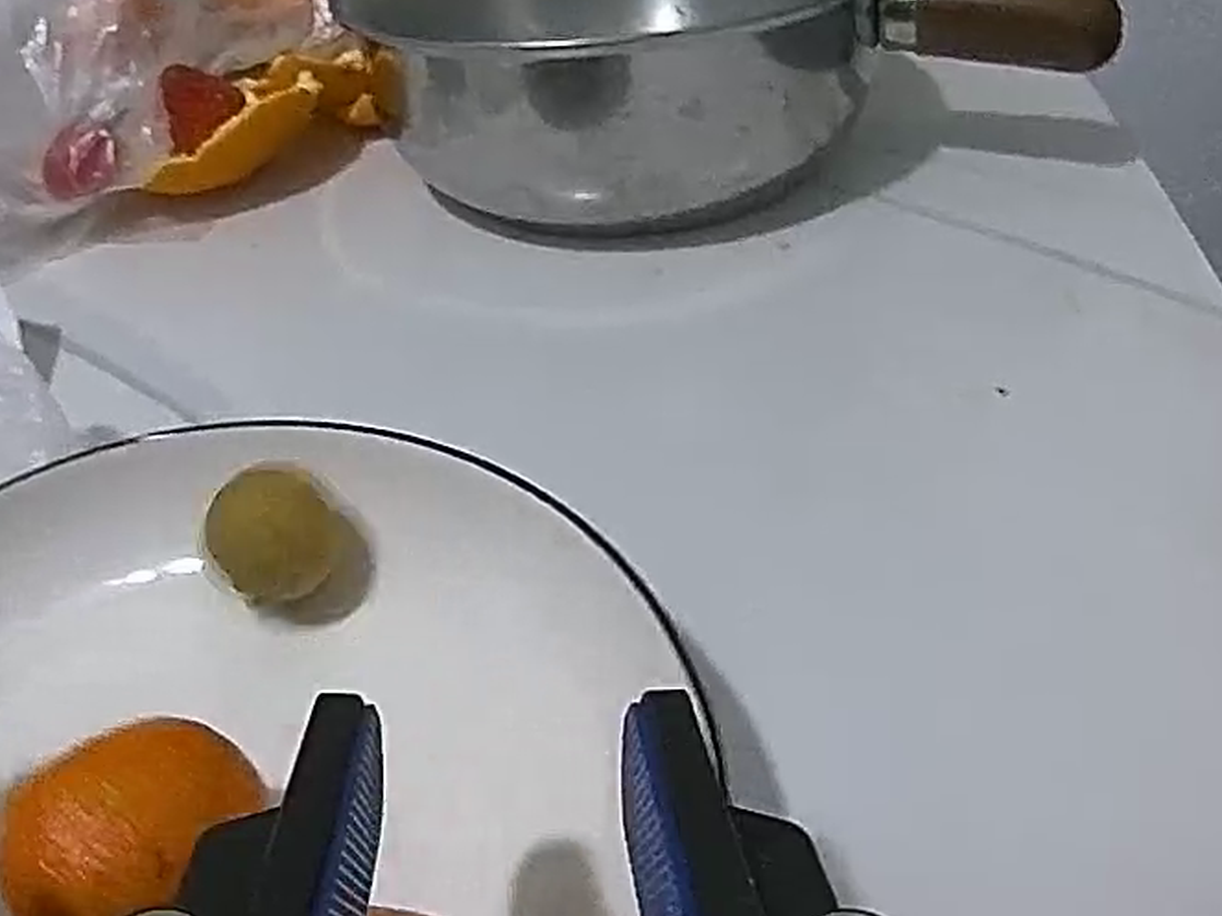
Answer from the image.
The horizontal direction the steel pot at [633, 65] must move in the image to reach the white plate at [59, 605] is left.
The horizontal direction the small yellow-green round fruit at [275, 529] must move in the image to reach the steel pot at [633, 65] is right.
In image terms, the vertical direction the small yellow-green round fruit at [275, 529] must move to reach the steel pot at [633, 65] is up.
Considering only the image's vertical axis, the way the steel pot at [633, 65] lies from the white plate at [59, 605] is up.
